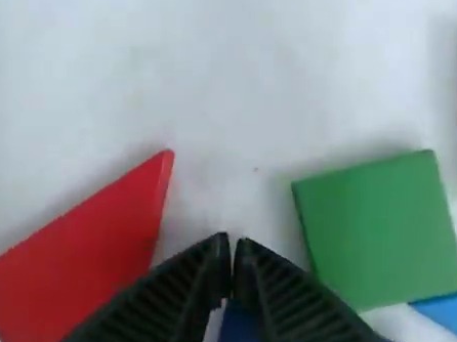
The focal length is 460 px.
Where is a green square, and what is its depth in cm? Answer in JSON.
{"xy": [377, 225], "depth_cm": 12.8}
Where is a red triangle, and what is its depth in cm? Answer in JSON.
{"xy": [35, 292], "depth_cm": 14.0}
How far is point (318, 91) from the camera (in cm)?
13.3
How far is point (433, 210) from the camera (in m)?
0.13
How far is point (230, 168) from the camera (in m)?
0.14
